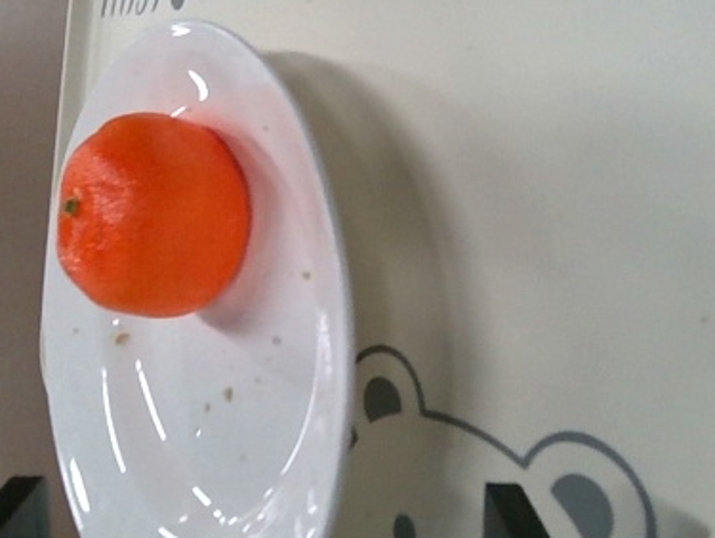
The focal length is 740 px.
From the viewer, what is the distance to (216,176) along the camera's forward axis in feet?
0.820

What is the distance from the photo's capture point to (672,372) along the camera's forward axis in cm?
16.2

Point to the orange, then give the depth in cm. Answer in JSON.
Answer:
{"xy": [157, 214], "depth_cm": 24.0}

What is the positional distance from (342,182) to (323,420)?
76 millimetres

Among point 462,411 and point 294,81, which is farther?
point 294,81

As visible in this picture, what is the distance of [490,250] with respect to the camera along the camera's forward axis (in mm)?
197

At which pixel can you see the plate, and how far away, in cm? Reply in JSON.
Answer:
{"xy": [193, 477], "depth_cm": 30.7}

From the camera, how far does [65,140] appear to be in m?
0.418

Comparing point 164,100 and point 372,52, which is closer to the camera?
point 372,52

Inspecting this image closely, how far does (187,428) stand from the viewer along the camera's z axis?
1.041 feet

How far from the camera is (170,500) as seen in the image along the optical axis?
30.8cm

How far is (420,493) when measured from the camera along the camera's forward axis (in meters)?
0.217

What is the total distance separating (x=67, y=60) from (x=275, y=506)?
28.0 centimetres

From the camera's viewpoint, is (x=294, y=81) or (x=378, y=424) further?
(x=294, y=81)

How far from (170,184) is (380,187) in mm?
70

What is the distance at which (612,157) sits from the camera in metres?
0.171

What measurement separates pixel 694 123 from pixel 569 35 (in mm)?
39

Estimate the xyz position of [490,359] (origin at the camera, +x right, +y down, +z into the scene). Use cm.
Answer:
(3.5, 2.4, 19.7)

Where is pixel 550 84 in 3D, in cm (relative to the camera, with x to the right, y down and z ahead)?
(4.8, -4.6, 18.3)

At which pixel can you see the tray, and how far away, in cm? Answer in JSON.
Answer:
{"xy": [622, 151], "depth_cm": 16.9}
